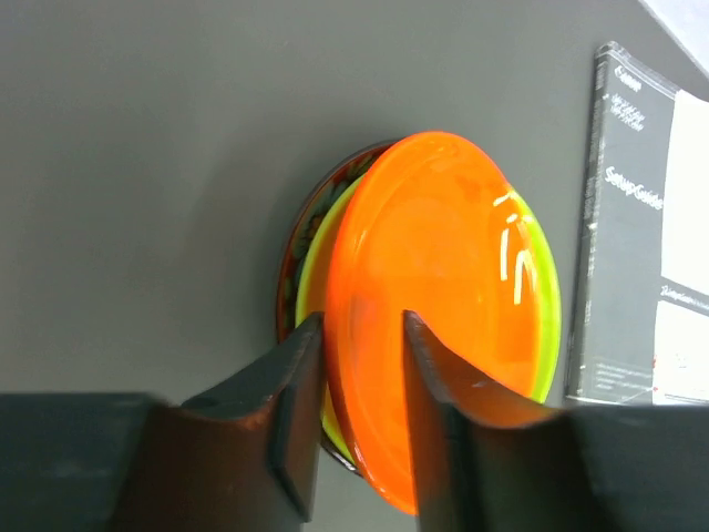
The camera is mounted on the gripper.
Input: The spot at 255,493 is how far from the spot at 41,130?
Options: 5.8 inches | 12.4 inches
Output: 5.8 inches
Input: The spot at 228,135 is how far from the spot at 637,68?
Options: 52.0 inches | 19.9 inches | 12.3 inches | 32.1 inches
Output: 12.3 inches
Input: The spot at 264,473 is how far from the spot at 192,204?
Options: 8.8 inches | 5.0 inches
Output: 5.0 inches
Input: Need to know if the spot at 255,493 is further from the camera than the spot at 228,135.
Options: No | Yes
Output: No
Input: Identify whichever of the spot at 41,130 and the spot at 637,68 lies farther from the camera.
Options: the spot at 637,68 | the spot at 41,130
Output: the spot at 637,68
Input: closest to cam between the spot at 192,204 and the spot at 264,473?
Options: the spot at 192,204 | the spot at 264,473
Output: the spot at 264,473
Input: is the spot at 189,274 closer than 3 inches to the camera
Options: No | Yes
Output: No
